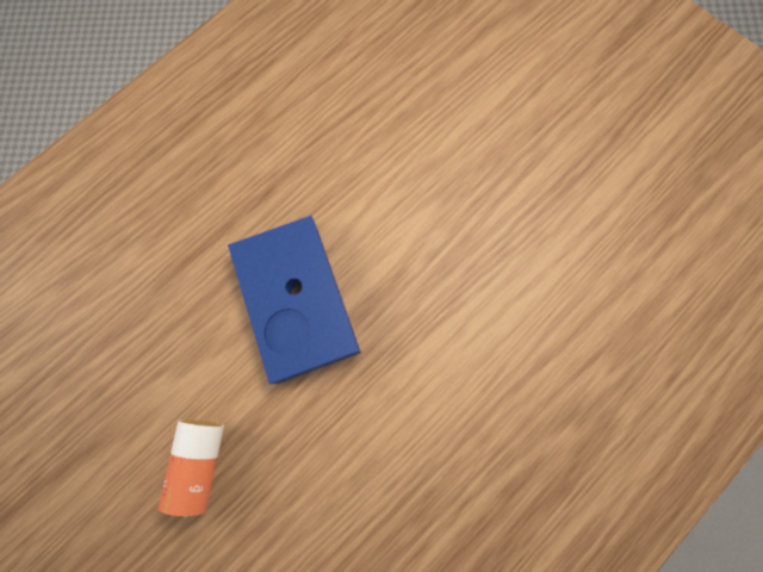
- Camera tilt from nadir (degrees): 13
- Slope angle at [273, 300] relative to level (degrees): 0
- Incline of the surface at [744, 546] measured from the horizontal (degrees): 90
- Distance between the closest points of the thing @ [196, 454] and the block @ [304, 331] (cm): 4.7
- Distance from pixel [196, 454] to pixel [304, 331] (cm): 11.5
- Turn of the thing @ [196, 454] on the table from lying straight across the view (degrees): 82
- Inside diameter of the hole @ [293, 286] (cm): 1.4
